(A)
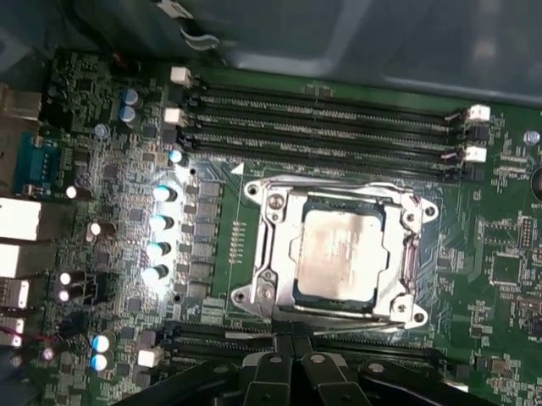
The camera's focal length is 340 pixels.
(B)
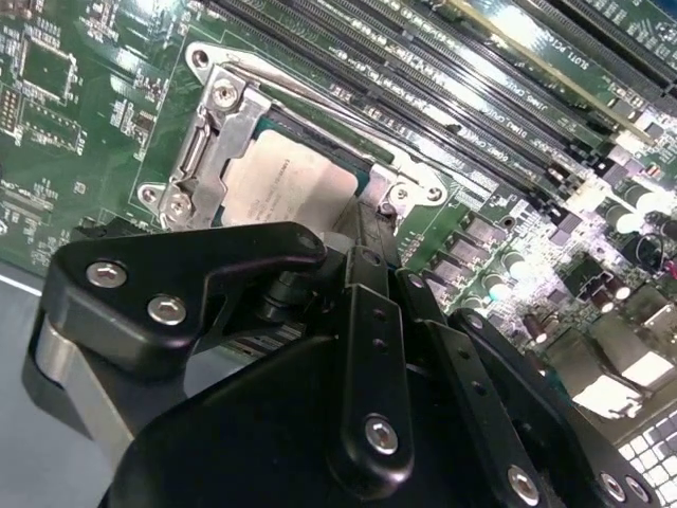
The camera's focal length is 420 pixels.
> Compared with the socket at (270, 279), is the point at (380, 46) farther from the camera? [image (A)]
Nope.
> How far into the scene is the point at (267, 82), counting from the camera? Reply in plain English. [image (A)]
The depth is 7.1 inches.
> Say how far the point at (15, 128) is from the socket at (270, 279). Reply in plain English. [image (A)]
Somewhere around 5.6 inches.
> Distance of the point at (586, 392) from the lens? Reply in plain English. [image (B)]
Around 6.6 inches.
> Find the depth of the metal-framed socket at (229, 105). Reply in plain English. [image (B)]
It's about 5.5 inches away.
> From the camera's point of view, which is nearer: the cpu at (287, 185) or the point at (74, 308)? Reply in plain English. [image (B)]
Looks like the point at (74, 308).
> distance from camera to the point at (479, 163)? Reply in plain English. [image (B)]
6.0 inches from the camera.
